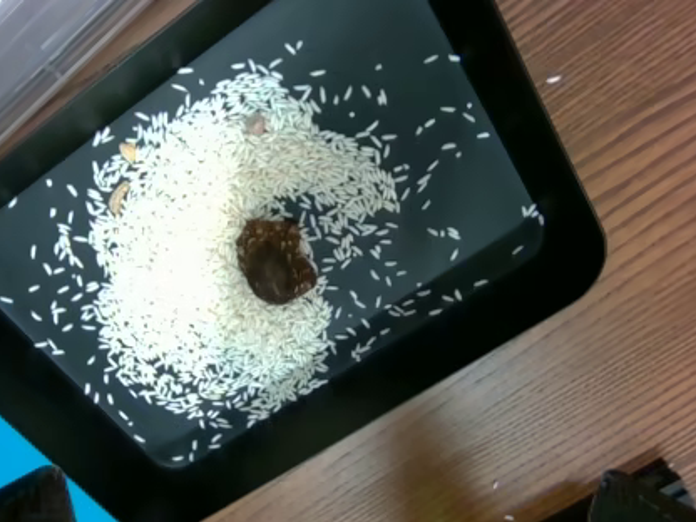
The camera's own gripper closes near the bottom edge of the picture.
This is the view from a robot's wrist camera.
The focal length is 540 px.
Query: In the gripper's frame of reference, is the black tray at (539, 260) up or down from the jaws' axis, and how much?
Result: 2.6 cm down
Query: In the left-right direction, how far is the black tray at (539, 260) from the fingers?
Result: 10.7 cm right
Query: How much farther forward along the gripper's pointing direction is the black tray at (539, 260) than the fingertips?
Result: Approx. 19.0 cm
